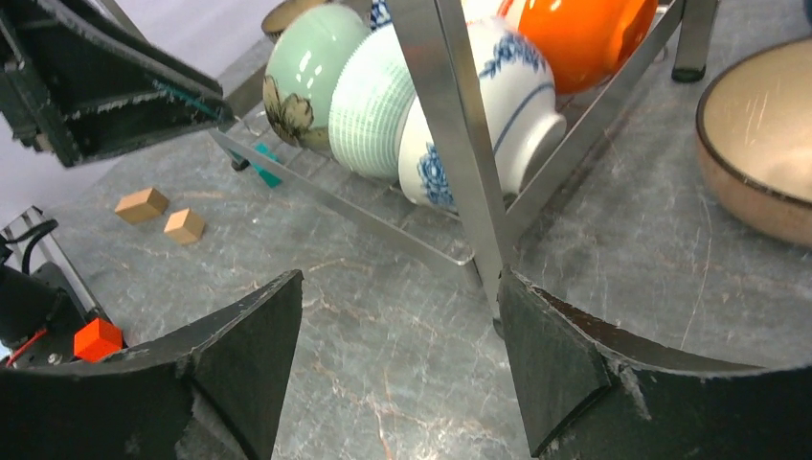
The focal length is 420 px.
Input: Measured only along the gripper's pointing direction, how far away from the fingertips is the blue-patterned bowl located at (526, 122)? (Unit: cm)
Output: 9.4
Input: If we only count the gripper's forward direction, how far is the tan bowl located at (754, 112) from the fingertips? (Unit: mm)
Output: 129
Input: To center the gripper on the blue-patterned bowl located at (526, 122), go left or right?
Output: right
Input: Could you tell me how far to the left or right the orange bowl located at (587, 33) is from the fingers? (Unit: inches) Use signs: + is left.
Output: -4.4
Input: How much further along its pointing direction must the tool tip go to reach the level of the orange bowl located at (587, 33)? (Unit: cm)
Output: 16.7
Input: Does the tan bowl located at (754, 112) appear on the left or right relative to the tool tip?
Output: right
